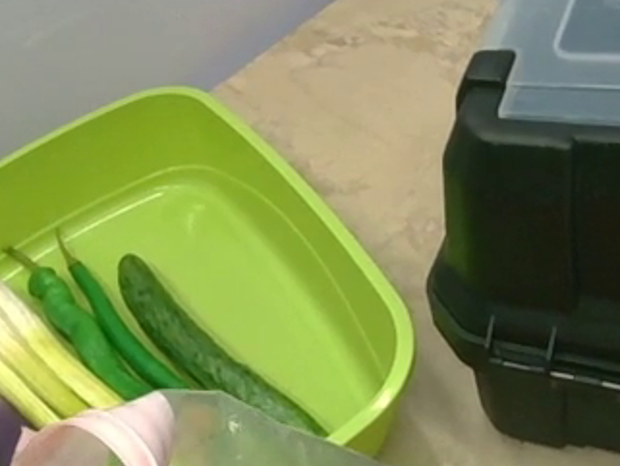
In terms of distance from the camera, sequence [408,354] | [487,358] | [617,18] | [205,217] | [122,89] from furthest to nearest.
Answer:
[122,89]
[205,217]
[408,354]
[487,358]
[617,18]

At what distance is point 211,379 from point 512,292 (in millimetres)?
202

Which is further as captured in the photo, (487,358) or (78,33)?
(78,33)

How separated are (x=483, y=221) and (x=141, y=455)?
239 millimetres

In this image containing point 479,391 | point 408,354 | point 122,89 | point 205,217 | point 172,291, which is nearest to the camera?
point 408,354

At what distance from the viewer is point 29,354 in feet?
1.740

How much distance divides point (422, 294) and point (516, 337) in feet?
0.576

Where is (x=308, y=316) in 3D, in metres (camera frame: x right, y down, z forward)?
(-0.003, 0.054, 0.546)

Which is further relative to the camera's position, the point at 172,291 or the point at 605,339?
the point at 172,291

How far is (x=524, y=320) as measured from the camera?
368mm

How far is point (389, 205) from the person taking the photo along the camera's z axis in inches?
23.89

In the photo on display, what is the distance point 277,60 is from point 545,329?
0.463 m

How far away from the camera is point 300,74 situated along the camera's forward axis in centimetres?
74.3

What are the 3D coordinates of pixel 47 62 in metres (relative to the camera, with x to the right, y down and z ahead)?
(-0.213, -0.138, 0.660)

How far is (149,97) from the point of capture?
0.624 meters

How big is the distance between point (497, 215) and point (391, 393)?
0.107 metres

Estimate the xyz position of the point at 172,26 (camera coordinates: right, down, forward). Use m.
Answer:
(-0.120, -0.179, 0.726)

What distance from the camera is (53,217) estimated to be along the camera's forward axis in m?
0.645

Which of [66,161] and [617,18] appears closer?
[617,18]

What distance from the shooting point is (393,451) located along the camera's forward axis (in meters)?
0.472

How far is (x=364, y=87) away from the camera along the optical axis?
708mm

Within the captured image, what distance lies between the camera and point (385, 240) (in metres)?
0.585

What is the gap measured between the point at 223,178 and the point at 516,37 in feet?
1.020
